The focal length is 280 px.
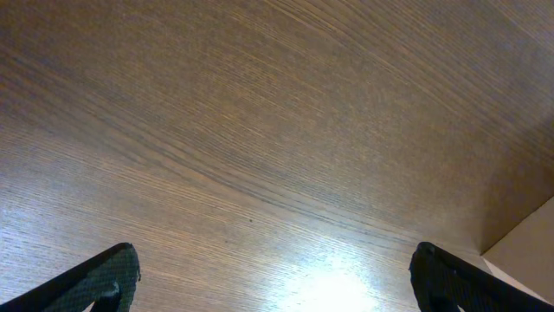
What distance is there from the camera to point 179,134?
24.5 cm

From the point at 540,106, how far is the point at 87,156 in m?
0.473

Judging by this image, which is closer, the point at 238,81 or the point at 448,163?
the point at 238,81

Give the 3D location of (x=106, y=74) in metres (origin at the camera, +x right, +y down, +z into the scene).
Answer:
(-0.136, -0.066, 0.221)

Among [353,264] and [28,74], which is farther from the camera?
[353,264]

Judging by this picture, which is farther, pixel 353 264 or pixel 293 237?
pixel 353 264

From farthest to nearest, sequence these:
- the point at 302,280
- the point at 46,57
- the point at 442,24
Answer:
the point at 302,280
the point at 442,24
the point at 46,57

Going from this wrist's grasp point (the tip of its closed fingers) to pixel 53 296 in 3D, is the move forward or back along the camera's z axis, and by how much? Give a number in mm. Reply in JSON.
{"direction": "back", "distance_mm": 34}

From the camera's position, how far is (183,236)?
27.0 cm

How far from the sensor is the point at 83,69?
0.217 m

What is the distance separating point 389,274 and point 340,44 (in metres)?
0.269

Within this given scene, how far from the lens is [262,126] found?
0.259m

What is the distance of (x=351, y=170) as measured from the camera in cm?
29.0

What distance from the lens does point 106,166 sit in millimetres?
239

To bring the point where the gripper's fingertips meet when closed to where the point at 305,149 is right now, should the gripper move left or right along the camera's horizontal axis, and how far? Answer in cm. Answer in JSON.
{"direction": "right", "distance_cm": 2.8}

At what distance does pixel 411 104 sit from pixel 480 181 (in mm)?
141

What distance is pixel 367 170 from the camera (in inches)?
11.57

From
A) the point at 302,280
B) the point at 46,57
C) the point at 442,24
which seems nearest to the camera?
the point at 46,57

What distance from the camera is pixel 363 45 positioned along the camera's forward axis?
25.9 centimetres

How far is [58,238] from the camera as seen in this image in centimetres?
24.6

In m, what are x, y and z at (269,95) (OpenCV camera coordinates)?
(-0.008, -0.055, 0.253)

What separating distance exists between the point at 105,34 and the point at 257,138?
0.145 metres

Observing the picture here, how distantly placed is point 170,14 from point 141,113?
0.083 meters

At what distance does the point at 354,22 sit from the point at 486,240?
0.321 m

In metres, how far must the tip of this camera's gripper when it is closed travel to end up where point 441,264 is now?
0.050

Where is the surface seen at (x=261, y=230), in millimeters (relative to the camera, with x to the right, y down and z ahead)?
(-17, 75, 286)

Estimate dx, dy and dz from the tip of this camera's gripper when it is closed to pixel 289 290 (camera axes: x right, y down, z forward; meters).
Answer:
(0.014, 0.116, 0.217)
